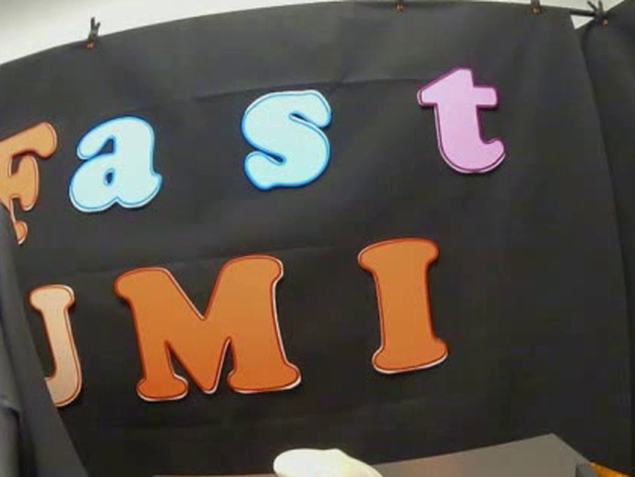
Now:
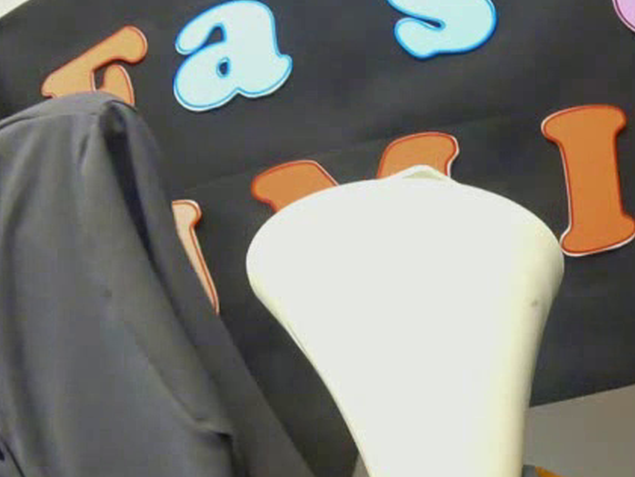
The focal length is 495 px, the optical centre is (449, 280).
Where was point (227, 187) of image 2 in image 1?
[98, 280]
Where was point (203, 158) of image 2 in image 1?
[82, 253]
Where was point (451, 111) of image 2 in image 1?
[283, 237]
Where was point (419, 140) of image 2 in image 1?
[252, 261]
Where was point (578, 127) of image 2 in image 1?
[392, 258]
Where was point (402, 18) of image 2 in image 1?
[253, 152]
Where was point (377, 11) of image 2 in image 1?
[234, 142]
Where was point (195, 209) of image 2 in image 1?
[70, 295]
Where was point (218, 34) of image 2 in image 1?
[110, 145]
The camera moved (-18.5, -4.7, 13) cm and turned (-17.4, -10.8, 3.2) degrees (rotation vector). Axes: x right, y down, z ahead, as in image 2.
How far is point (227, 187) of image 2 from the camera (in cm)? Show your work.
Same point in image 1: (98, 280)
Lens distortion: too large to triangulate
Depth by eye ~ 84.9 cm
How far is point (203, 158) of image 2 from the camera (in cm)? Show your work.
Same point in image 1: (82, 253)
Lens distortion: too large to triangulate
Depth by eye ~ 82.6 cm
